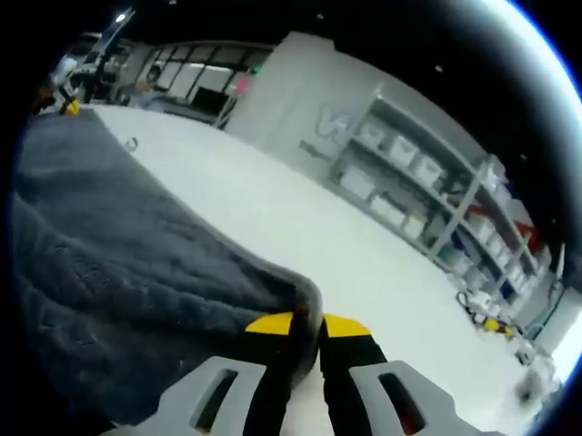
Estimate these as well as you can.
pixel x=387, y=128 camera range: 211.7 cm
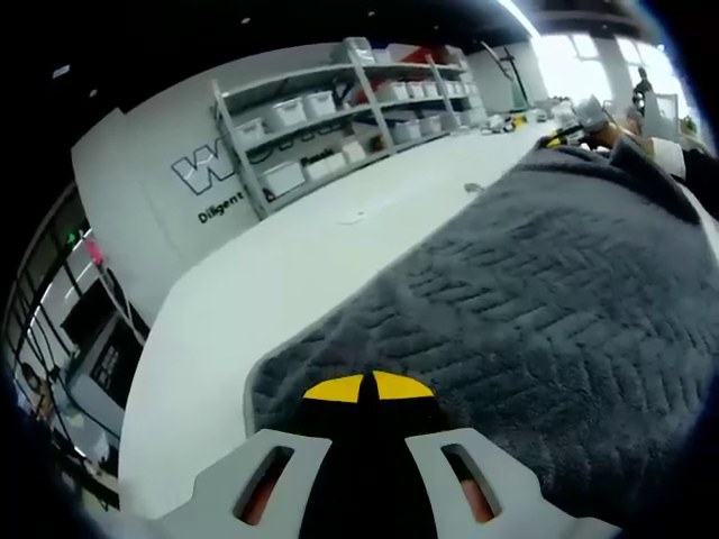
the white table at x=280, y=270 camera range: 33.7 cm
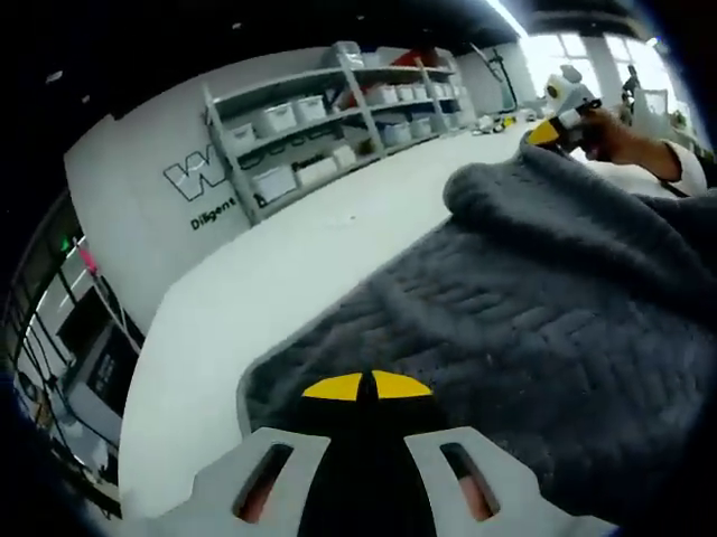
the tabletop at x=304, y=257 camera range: 34.4 cm
